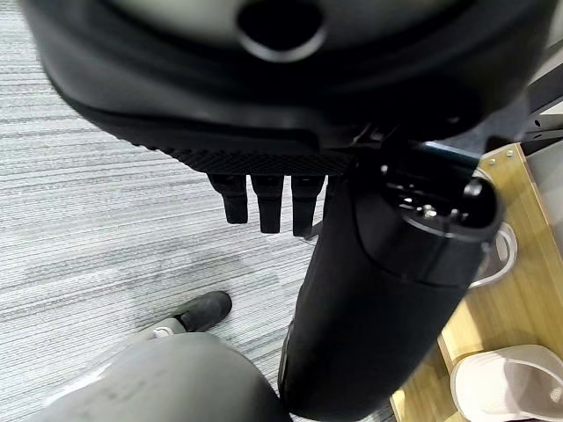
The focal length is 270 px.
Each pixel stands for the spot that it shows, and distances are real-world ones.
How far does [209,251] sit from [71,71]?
55.2cm

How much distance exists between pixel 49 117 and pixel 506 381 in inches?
34.91

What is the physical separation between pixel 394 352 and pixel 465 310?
17.95 inches

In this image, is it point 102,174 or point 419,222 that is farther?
point 102,174

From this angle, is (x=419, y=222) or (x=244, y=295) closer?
(x=419, y=222)

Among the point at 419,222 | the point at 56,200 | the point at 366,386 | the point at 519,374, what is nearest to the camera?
the point at 419,222

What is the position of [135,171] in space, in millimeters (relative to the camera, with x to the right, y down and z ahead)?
(-321, -98, 546)

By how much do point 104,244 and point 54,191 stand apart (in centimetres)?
13.2

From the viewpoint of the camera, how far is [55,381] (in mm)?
474

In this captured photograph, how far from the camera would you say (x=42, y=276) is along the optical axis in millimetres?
482

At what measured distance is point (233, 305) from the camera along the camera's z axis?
1.876 feet

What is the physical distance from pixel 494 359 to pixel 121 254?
0.653 m

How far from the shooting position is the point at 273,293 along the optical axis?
23.96 inches

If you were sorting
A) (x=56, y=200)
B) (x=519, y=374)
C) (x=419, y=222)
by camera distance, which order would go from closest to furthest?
(x=419, y=222)
(x=519, y=374)
(x=56, y=200)

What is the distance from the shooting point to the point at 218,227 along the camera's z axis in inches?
22.93

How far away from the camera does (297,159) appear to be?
0.073m

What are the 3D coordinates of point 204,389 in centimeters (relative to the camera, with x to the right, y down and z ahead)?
(-2.6, 5.0, 7.9)

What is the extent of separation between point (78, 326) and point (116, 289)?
87 millimetres

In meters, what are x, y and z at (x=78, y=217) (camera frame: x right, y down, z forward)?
(-0.409, -0.004, 0.510)

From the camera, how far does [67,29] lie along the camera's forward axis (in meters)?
0.039

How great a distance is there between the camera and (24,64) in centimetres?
50.7

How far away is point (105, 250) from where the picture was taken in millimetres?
516
